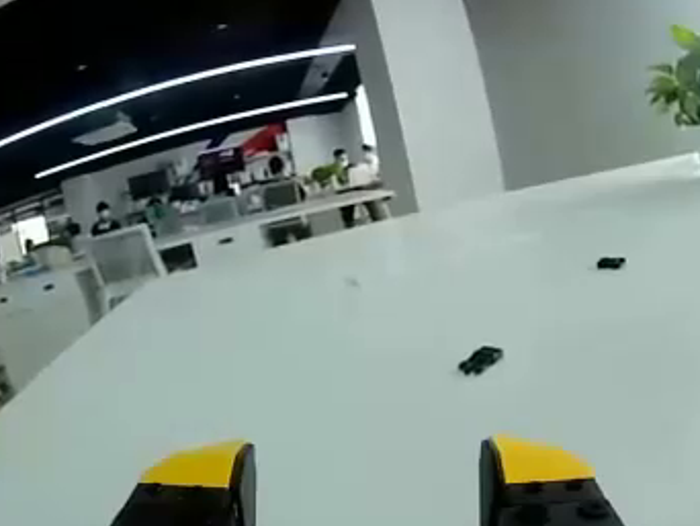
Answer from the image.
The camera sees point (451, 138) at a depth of 3.325m.
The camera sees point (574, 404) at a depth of 0.208m.
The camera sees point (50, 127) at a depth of 4.083m.
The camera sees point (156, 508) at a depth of 0.072m.
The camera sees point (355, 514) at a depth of 0.169m.
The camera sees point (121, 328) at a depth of 0.535m.
